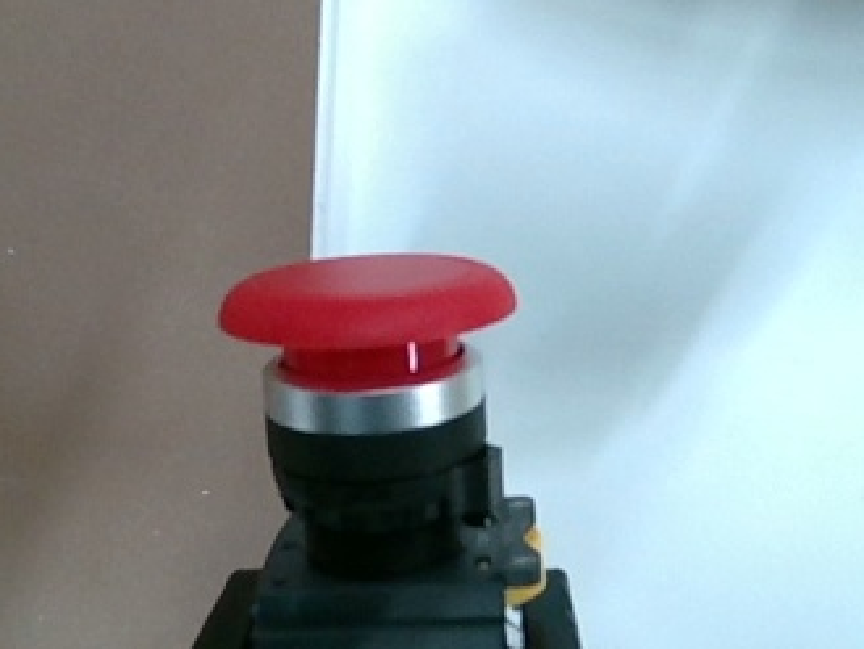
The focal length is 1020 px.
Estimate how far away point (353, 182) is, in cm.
24.4
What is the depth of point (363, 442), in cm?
13.0
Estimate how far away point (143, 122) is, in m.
0.329
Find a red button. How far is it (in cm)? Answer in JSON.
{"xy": [361, 324], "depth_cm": 12.9}
